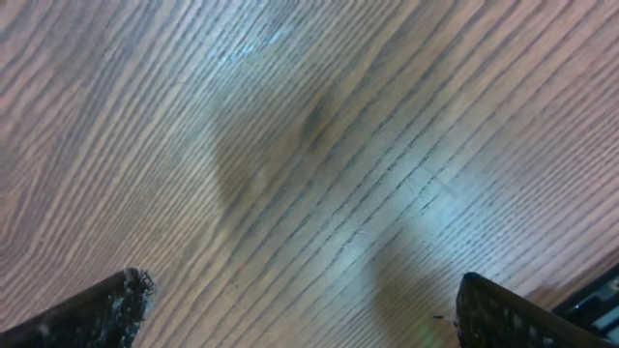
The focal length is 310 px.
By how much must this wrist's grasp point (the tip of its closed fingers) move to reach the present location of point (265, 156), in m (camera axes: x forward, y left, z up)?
(0.078, 0.022, 0.044)

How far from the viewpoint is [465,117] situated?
0.547 feet

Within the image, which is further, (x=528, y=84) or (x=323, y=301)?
(x=323, y=301)

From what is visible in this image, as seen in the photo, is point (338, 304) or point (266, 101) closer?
point (266, 101)

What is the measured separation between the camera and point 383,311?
20.4cm

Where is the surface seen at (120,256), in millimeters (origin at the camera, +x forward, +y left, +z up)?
(190, 114, -51)

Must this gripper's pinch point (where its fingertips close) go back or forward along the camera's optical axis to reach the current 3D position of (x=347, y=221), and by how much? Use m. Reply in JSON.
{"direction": "forward", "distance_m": 0.090}

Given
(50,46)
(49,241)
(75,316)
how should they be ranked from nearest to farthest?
(75,316), (50,46), (49,241)

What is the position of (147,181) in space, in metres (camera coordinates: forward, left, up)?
(0.176, 0.090, -0.005)

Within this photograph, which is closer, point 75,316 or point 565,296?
point 75,316

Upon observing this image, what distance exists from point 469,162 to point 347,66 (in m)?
0.087

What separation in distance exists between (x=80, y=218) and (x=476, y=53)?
0.775ft

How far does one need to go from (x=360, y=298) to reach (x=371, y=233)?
4.7 centimetres

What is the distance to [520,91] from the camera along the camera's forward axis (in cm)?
16.3

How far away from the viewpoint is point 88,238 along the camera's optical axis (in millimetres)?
186

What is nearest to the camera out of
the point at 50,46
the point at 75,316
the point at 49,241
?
the point at 75,316

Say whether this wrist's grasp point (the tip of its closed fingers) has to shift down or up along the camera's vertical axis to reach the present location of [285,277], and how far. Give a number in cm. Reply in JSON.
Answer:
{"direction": "down", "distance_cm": 3.1}

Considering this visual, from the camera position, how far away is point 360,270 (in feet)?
0.638

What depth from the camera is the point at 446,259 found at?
19.3 cm

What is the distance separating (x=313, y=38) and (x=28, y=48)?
0.142m

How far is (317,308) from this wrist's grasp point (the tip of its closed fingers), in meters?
0.121

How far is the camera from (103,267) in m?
0.192

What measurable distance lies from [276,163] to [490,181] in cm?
12.2

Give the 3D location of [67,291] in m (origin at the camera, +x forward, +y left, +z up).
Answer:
(0.197, 0.152, -0.075)

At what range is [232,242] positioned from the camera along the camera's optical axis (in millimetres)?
188

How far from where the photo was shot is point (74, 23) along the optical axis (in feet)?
0.495
